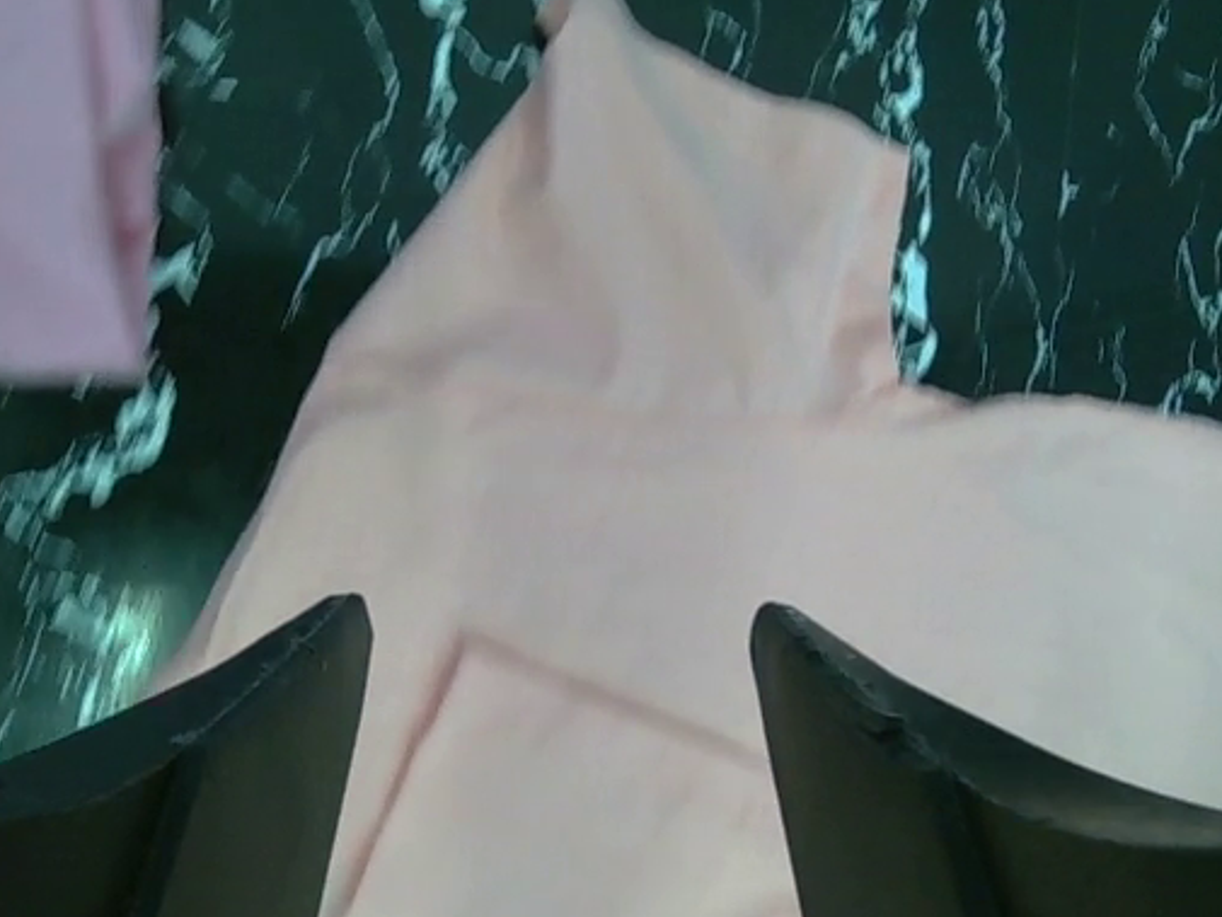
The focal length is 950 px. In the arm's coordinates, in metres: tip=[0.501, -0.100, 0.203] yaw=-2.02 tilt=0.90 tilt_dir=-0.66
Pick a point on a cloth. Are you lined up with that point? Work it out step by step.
Cloth: pixel (608, 419)
Spot straight below the gripper: (426, 557)
Gap right in the picture ~ 0.066 m
Gap up in the picture ~ 0.050 m
Picture right, in the arm's axes = (cos(yaw), sin(yaw)) = (cos(-2.02), sin(-2.02)) = (-0.434, -0.901)
Picture up, in the arm's axes = (-sin(yaw), cos(yaw)) = (0.901, -0.434)
Move = gap right * picture right + gap up * picture up = 0.066 * (-0.434, -0.901) + 0.050 * (0.901, -0.434) = (0.016, -0.081) m
New position = tip + move = (0.501, -0.100) + (0.016, -0.081) = (0.517, -0.181) m
Length of the move = sqrt(0.016**2 + (-0.081)**2) = 0.083 m
Lined up (within 0.02 m)? 0.083 >= 0.02, so no
